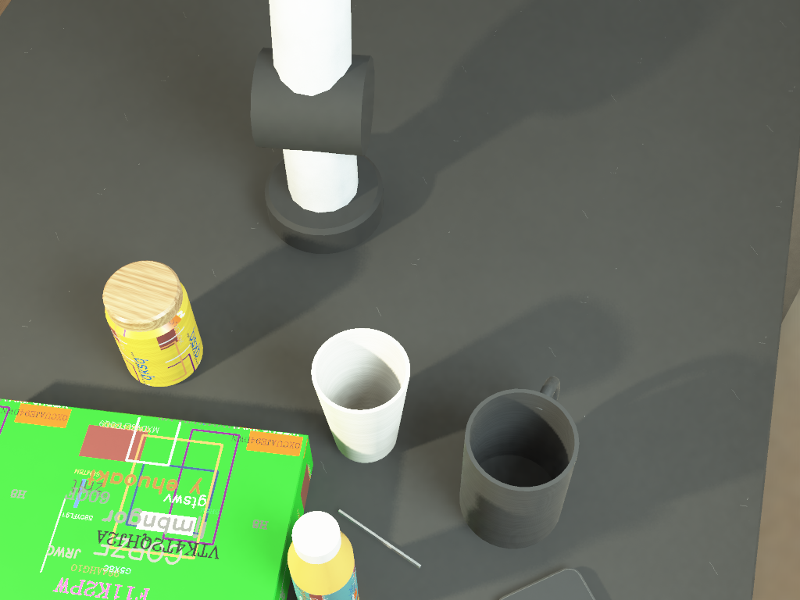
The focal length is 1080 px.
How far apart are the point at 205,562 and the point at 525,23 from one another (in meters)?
0.653

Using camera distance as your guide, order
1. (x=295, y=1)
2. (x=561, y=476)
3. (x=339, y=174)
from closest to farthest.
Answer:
1. (x=561, y=476)
2. (x=295, y=1)
3. (x=339, y=174)

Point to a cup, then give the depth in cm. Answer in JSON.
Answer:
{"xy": [362, 384], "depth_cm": 84.0}

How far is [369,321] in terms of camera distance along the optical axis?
0.914m

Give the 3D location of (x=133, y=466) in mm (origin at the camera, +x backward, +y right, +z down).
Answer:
(-785, -193, 121)

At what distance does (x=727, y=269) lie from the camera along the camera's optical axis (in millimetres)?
941

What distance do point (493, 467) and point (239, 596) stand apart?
22.0 centimetres

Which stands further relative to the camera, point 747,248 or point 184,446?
point 747,248

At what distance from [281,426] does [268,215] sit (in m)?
0.207

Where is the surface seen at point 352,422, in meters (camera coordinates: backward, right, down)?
(-0.767, -0.034, 0.087)

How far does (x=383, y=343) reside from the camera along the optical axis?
2.600 feet

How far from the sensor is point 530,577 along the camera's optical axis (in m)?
0.789

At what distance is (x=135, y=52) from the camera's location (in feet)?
3.603

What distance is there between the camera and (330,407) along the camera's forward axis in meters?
0.759

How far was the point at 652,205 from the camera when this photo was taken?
3.219 feet

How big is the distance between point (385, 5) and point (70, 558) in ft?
2.161

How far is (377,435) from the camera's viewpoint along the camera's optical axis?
2.606 feet

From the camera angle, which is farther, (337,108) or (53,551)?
(337,108)
